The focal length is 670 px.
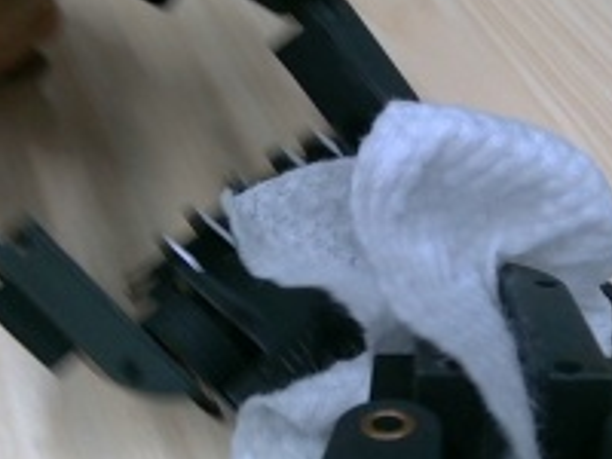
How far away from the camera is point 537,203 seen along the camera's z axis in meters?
0.093

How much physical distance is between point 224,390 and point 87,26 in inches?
6.41

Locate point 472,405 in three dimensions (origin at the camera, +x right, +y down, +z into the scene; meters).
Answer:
(0.019, 0.020, 0.073)

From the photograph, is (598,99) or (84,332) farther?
(598,99)

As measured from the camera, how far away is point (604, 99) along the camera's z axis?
0.628 ft

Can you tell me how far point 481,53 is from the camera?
0.679ft

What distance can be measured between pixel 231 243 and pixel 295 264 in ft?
0.042

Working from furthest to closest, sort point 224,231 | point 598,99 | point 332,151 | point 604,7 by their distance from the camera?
1. point 604,7
2. point 598,99
3. point 332,151
4. point 224,231

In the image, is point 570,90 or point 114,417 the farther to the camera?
point 570,90

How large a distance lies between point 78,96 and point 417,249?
0.147m

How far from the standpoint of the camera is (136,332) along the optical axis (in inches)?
4.55

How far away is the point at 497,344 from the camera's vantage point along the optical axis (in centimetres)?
8.0

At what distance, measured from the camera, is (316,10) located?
0.470ft

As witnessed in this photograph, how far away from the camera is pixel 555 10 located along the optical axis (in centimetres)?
21.7

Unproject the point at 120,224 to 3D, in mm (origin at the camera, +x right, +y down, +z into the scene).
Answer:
(-46, -1, 180)

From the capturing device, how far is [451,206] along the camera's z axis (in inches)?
3.66

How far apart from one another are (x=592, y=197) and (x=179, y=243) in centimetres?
6.4

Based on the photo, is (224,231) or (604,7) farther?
(604,7)

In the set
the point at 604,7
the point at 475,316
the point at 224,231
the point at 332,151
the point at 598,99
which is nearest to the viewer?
the point at 475,316

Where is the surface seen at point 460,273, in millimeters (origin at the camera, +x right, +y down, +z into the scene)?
(22, 6, 91)

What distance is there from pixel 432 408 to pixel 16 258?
0.070 m

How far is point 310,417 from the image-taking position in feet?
0.310

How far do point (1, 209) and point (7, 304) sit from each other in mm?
79
